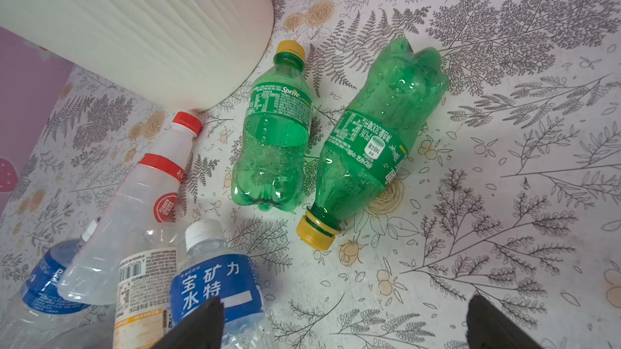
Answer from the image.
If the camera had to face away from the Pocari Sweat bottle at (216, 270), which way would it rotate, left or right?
right

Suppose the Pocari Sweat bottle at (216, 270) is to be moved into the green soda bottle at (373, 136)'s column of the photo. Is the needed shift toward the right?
yes

